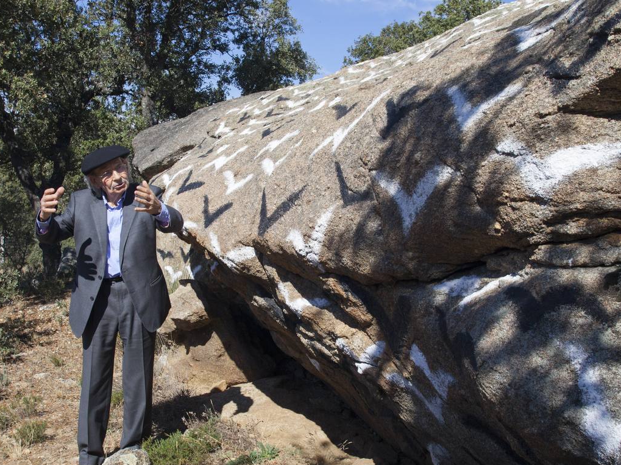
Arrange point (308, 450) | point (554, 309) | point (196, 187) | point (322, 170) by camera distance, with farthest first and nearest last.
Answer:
point (196, 187) > point (308, 450) > point (322, 170) > point (554, 309)

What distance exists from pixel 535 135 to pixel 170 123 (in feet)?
21.7

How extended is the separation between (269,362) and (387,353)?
2.68 m

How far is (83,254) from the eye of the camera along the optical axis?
150 inches

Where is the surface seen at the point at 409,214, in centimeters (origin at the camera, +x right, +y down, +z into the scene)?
(45, -8, 284)

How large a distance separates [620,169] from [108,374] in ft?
10.1

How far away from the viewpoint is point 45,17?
1141 cm

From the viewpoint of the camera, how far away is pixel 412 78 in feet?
11.0

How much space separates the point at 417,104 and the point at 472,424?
1519 mm

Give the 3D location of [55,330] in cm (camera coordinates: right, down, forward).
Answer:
(-349, 134, 844)

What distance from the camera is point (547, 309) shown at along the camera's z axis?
2.22 metres

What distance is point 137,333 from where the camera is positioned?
386 centimetres

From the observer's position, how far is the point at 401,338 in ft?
9.71

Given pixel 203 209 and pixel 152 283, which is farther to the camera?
pixel 203 209

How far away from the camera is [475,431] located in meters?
2.65

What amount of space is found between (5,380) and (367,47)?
19710 mm

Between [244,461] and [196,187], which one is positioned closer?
[244,461]

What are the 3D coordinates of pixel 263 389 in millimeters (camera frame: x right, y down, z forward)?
(-394, 1324, 5188)

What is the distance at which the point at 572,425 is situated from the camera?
1.98 m

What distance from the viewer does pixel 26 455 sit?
434 cm

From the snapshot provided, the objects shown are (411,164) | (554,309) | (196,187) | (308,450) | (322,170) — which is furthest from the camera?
(196,187)

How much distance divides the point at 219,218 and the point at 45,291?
26.1ft

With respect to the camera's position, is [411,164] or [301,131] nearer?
[411,164]
